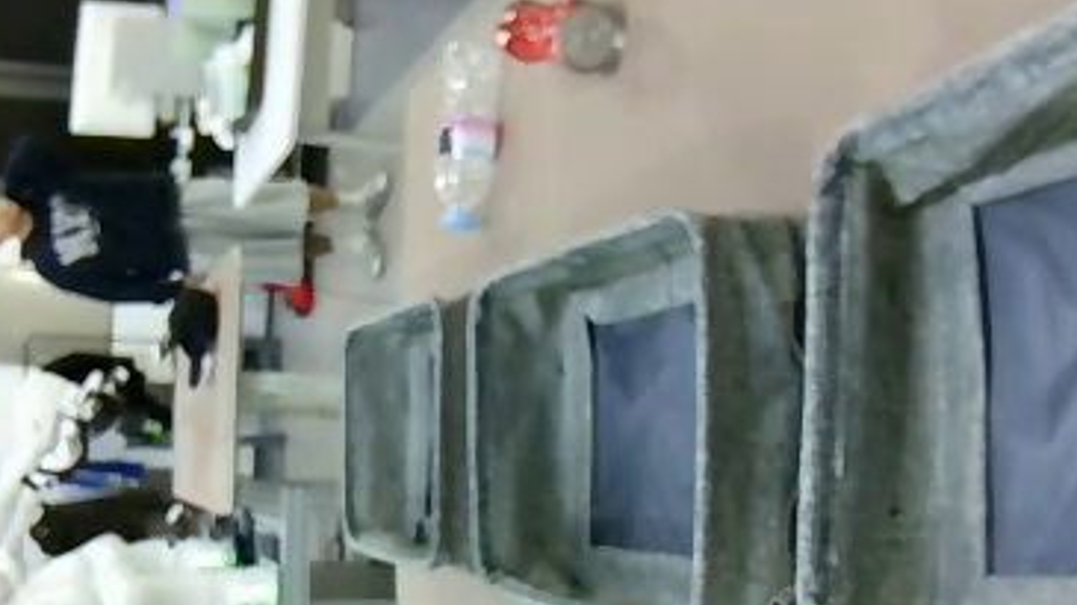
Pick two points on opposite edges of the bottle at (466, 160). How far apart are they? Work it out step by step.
Actual size ≈ 17.2 cm
Edges: (461, 229), (476, 41)
Size in pixels = √((476 - 461)² + (229 - 41)²) = 189 px
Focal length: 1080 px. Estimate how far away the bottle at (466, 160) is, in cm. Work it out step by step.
Distance from the camera = focal length × actual size / size in pixels = 1080 × 17.2 / 189 = 98.3 cm
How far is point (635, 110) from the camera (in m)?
0.723
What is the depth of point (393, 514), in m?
1.099
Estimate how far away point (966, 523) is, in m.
0.419
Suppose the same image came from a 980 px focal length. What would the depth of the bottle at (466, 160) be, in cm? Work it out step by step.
Distance from the camera = focal length × actual size / size in pixels = 980 × 17.2 / 189 = 89.2 cm
